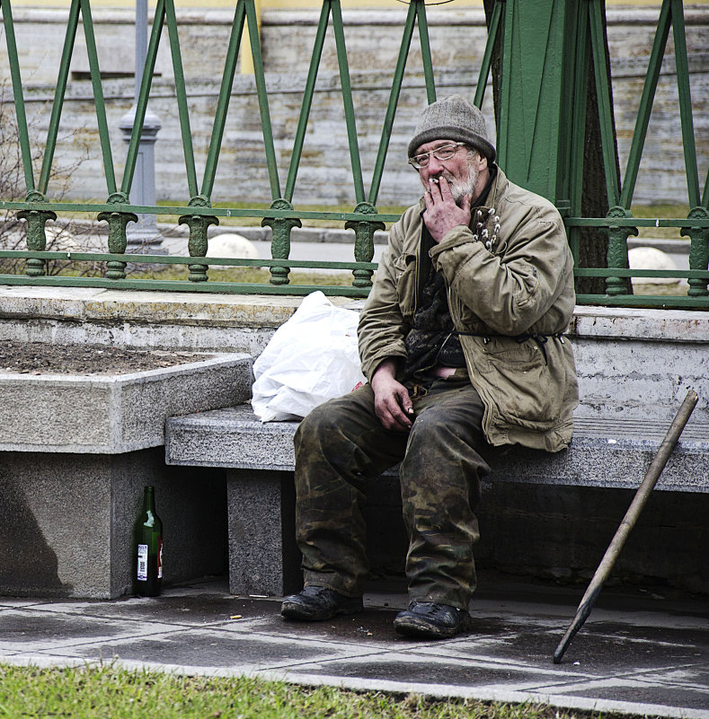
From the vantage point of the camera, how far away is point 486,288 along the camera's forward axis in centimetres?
747

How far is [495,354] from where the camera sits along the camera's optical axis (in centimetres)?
784

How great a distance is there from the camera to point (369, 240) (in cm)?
1041

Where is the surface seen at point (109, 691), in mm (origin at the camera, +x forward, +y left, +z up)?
(6055, 615, -834)

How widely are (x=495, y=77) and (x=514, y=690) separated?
18.3 ft

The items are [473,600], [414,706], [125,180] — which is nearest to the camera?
[414,706]

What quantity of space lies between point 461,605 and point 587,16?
3207 mm

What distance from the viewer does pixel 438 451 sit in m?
7.48

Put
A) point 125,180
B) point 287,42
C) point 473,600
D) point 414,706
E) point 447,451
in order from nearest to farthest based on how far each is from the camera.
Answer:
point 414,706 < point 447,451 < point 473,600 < point 125,180 < point 287,42

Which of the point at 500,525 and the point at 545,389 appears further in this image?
the point at 500,525

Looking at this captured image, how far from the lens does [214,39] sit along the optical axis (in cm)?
4112

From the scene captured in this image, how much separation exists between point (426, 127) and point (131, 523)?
1.83 m

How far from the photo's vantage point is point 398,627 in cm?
738

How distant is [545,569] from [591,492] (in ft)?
1.41

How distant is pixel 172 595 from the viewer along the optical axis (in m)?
8.75

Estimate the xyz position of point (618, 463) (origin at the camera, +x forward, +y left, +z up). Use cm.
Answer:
(801, -88, -35)

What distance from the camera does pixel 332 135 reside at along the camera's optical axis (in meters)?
38.7

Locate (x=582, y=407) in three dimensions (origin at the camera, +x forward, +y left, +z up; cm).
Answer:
(955, -90, -19)

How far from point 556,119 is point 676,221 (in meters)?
0.71

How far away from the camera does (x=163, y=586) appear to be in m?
8.95

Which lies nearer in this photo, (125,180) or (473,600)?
(473,600)

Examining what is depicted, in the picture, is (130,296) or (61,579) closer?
(61,579)

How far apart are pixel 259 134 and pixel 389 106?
28467 millimetres
